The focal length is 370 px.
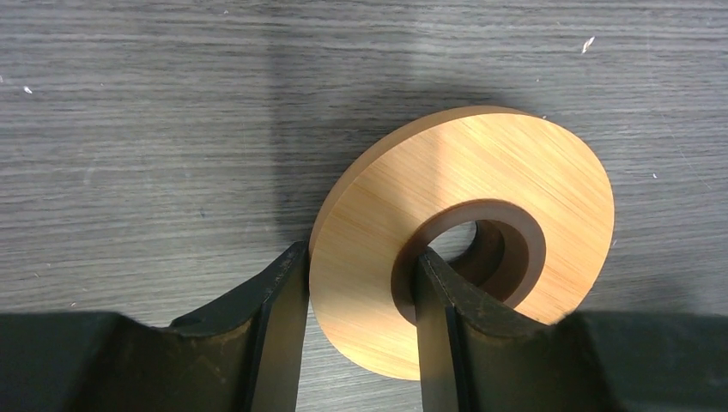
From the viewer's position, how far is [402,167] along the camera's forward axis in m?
0.116

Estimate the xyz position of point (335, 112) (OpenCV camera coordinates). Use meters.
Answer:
(-0.010, -0.033, 0.128)

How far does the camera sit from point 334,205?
118 millimetres

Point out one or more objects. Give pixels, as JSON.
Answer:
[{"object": "wooden ring", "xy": [506, 175]}]

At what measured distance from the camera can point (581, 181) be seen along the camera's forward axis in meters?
0.131

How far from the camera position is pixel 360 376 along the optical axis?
195mm

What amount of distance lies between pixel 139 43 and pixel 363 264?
97mm

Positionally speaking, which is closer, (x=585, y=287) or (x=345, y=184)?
(x=345, y=184)

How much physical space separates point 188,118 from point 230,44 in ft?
0.090

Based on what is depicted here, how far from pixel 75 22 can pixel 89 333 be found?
0.361ft

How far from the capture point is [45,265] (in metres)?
0.136

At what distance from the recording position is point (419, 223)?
0.126m

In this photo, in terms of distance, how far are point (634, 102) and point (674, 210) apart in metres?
0.068

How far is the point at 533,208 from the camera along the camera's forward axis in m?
0.132

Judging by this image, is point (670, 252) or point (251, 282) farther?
point (670, 252)

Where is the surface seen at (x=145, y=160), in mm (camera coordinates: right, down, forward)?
(-74, -16, 124)

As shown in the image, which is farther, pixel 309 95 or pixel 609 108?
pixel 609 108

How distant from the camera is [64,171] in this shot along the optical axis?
0.121 metres
